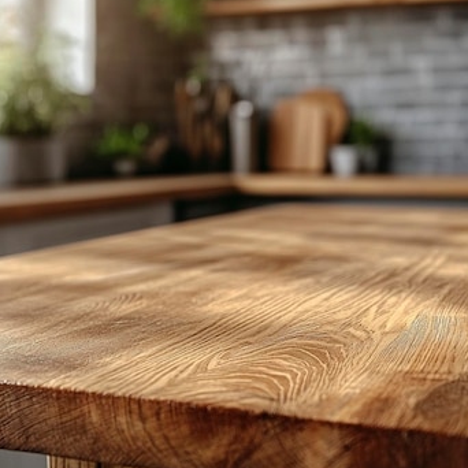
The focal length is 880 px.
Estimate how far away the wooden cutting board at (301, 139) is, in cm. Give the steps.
Edges: (298, 97), (298, 172)
True size ~ 35.4 cm
Size in pixels = 172 - 97 = 75 px
Distance from the camera = focal length * true size / size in pixels = 880 * 35.4 / 75 = 415.4 cm
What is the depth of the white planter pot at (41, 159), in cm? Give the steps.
Edges: (18, 159), (66, 159)
True size ~ 18.5 cm
Size in pixels = 66 - 18 = 48 px
Distance from the camera = focal length * true size / size in pixels = 880 * 18.5 / 48 = 339.2 cm
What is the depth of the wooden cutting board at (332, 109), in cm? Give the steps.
Edges: (306, 90), (339, 142)
True size ~ 29.0 cm
Size in pixels = sqrt((339 - 306)**2 + (142 - 90)**2) = 62 px
Distance from the camera = focal length * true size / size in pixels = 880 * 29.0 / 62 = 411.6 cm
